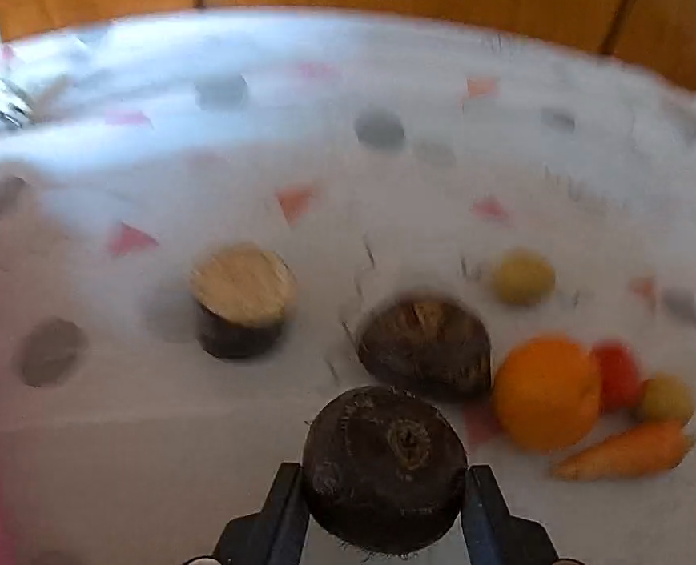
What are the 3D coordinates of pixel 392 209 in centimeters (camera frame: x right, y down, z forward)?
(2.2, -3.7, 24.4)

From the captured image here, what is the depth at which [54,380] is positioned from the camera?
15.4 centimetres

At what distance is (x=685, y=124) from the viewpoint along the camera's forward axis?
1.372ft

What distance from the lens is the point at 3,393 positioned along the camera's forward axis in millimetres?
146

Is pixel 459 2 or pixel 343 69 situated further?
pixel 459 2

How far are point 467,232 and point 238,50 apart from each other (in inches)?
8.68

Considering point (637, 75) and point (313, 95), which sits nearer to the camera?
point (313, 95)

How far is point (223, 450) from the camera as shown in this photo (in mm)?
148

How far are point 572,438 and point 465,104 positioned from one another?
22.8cm

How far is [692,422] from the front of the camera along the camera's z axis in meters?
0.179

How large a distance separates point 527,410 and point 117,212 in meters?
0.198

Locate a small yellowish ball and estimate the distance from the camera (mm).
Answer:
[668, 401], 163 mm

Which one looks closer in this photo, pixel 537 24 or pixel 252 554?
pixel 252 554

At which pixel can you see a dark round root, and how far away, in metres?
[385, 477], 0.098 metres

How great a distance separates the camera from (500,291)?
20.9 cm

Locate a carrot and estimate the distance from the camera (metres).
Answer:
[624, 451], 0.152 metres

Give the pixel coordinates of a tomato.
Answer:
[617,373]

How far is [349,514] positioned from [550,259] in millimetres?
187

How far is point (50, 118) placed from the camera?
275mm

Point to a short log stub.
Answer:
(243, 311)

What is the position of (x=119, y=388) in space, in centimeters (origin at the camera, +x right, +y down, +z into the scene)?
(-8.1, 3.5, 15.7)

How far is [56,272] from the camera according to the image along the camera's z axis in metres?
0.187
